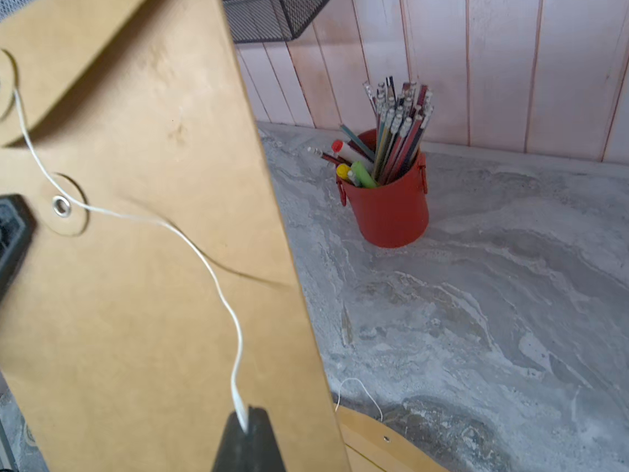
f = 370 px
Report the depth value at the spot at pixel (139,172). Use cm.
That's 11.2cm.
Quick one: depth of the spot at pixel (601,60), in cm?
The spot at pixel (601,60) sits about 45.2cm away.
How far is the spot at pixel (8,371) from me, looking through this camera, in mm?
That's 162mm.
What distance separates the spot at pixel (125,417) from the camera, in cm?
It's roughly 15.7cm from the lens.
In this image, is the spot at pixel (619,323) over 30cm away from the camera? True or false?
true
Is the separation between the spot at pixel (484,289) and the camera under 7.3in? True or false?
false
